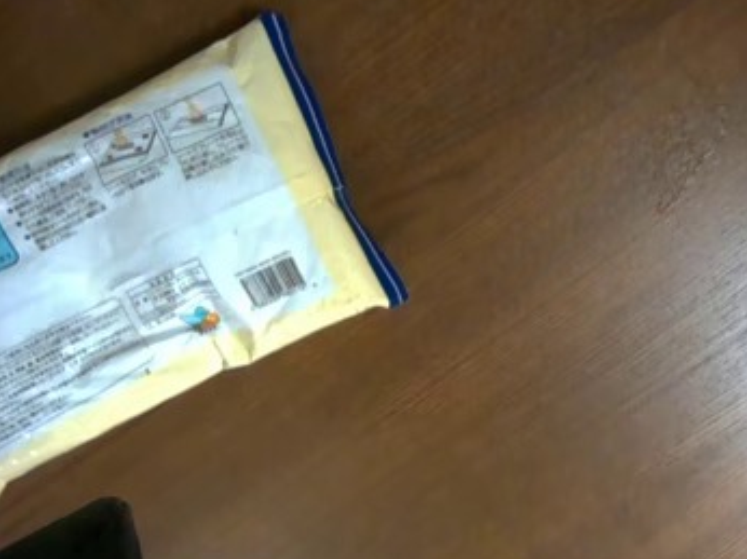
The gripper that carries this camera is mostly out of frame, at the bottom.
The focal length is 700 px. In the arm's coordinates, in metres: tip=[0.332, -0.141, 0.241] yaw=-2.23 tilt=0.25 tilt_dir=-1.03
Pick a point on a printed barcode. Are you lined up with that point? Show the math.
Printed barcode: at (273, 281)
Going straight down, the gripper lands at: (427, 256)
Offset right in the picture ≈ -0.068 m
Offset up in the picture ≈ -0.005 m
Picture right, in the arm's axes = (cos(yaw), sin(yaw)) = (cos(-2.23), sin(-2.23)) = (-0.612, -0.790)
Picture up, in the arm's axes = (-sin(yaw), cos(yaw)) = (0.790, -0.612)
Move = offset right × picture right + offset up × picture up = -0.068 × (-0.612, -0.790) + (-0.005) × (0.790, -0.612) = (0.038, 0.057) m
Goal = tip + move = (0.332, -0.141) + (0.038, 0.057) = (0.370, -0.084) m
Length of the move = √(0.038² + 0.057²) = 0.069 m
Lined up (within 0.02 m)? 0.069 ≥ 0.02, so no
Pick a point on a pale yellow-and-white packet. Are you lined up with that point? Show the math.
Pale yellow-and-white packet: at (91, 264)
Going straight down, the gripper lands at: (427, 256)
Offset right in the picture ≈ -0.145 m
Offset up in the picture ≈ 0.003 m
Picture right, in the arm's axes = (cos(yaw), sin(yaw)) = (cos(-2.23), sin(-2.23)) = (-0.612, -0.790)
Picture up, in the arm's axes = (-sin(yaw), cos(yaw)) = (0.790, -0.612)
Move = offset right × picture right + offset up × picture up = -0.145 × (-0.612, -0.790) + 0.003 × (0.790, -0.612) = (0.091, 0.113) m
Goal = tip + move = (0.332, -0.141) + (0.091, 0.113) = (0.423, -0.028) m
Length of the move = √(0.091² + 0.113²) = 0.145 m
Lined up (within 0.02 m)? 0.145 ≥ 0.02, so no
